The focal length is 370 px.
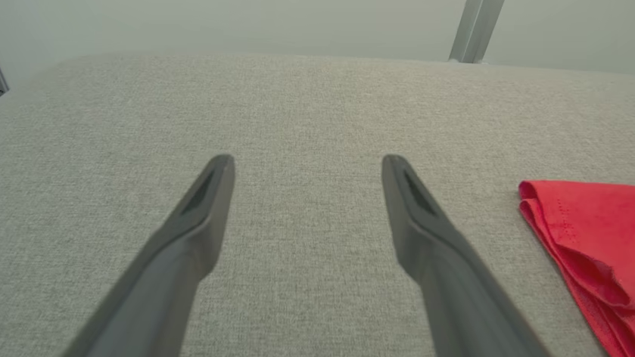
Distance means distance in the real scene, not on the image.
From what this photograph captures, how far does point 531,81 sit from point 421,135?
0.682 ft

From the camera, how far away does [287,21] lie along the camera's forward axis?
699 mm

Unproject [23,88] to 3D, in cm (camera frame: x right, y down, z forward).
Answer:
(-30.8, -9.3, 35.7)

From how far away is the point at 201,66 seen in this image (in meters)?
0.390

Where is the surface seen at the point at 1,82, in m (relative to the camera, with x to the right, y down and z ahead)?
(-0.692, -0.207, 0.736)

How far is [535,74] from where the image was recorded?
1.448 feet

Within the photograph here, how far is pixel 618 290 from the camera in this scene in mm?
204

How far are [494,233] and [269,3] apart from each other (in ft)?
1.990

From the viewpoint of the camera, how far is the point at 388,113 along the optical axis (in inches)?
12.96

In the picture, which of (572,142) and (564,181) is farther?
(572,142)

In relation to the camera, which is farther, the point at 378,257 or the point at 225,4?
the point at 225,4

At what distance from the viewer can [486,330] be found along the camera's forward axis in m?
0.064

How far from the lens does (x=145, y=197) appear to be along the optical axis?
0.781ft

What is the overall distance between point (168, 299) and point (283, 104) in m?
0.275

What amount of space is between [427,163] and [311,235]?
0.111m

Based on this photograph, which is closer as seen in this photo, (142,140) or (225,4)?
(142,140)

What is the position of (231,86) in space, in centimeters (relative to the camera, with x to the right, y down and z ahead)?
(-8.4, -9.0, 35.2)

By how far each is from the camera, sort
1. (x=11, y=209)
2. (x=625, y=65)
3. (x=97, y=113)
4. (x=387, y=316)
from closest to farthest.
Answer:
(x=387, y=316)
(x=11, y=209)
(x=97, y=113)
(x=625, y=65)

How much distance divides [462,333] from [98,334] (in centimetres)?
6.2

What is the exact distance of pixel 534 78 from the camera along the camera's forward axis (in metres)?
0.431

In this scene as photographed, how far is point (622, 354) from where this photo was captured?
188 mm

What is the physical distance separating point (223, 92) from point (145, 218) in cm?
15.8

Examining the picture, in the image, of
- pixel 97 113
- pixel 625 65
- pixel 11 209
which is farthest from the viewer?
pixel 625 65
